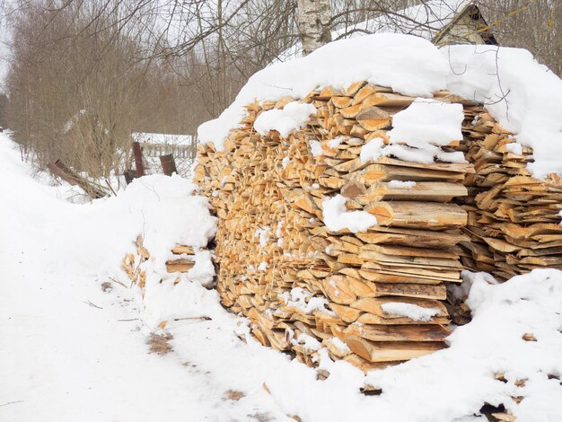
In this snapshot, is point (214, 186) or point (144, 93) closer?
point (214, 186)

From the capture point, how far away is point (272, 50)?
8156mm

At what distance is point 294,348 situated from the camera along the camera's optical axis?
3.26m

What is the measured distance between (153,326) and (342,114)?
3.06 metres

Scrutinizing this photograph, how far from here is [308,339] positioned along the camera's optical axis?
123 inches

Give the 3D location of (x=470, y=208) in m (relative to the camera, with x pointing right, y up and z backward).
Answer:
(1.28, 0.02, -3.00)

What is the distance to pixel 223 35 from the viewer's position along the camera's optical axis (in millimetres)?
7934

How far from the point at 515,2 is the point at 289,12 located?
366 centimetres

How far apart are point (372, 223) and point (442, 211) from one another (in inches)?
15.8

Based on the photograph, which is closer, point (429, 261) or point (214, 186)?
point (429, 261)

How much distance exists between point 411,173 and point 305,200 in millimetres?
970

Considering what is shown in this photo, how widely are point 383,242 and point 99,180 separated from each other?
1257 cm

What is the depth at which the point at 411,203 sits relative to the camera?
2.54 metres

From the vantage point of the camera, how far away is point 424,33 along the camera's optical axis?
973 cm

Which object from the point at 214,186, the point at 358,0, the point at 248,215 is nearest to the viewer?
the point at 248,215

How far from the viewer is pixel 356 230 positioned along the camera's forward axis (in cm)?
264

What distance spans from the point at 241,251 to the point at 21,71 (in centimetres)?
2126

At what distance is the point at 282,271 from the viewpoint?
366 centimetres

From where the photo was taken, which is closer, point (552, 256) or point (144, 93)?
point (552, 256)

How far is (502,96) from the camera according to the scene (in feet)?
9.09

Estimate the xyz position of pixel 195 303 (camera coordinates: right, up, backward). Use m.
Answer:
(-0.94, -1.02, -4.85)

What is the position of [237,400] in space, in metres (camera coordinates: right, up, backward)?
(-0.32, -1.39, -3.24)

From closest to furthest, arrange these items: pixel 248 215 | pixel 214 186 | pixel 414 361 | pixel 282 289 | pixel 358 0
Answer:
pixel 414 361, pixel 282 289, pixel 248 215, pixel 214 186, pixel 358 0
